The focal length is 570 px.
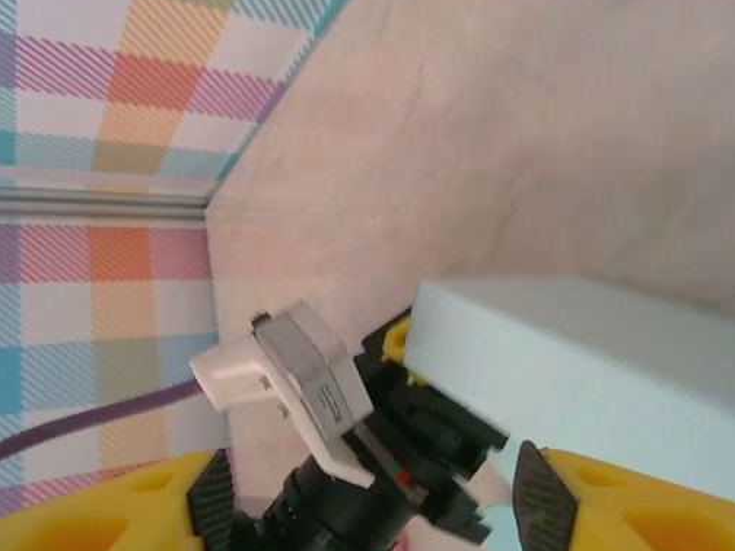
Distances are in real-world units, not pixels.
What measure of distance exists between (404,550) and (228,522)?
39.1 centimetres

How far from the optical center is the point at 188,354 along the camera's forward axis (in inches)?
33.69

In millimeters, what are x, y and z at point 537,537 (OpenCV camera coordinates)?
(24, 38, 83)

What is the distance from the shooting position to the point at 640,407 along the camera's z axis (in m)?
0.158

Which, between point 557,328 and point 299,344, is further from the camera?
point 299,344

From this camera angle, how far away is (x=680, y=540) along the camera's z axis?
0.232 ft

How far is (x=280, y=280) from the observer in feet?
2.092

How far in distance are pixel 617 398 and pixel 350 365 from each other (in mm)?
93

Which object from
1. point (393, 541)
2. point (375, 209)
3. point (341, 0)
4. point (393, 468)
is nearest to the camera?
point (393, 468)

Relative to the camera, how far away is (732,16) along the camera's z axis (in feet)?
0.780

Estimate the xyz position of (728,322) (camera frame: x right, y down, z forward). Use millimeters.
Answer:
(151, 20, 239)

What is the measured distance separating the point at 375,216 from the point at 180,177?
1.530 ft

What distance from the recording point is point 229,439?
83.9 cm

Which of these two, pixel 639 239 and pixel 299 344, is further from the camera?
pixel 639 239

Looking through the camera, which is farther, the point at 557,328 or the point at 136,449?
the point at 136,449

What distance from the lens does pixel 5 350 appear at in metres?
0.737

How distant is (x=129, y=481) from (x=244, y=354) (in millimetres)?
145

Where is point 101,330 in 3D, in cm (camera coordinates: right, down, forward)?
(-37.5, 7.7, 80.5)

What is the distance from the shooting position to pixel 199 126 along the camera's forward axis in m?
0.713

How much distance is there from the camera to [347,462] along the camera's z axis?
9.25 inches

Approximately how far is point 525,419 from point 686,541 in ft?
0.404

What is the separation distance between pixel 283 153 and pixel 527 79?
1.134ft

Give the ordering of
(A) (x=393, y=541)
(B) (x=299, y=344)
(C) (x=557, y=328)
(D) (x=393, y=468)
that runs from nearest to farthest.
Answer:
(C) (x=557, y=328) < (B) (x=299, y=344) < (D) (x=393, y=468) < (A) (x=393, y=541)
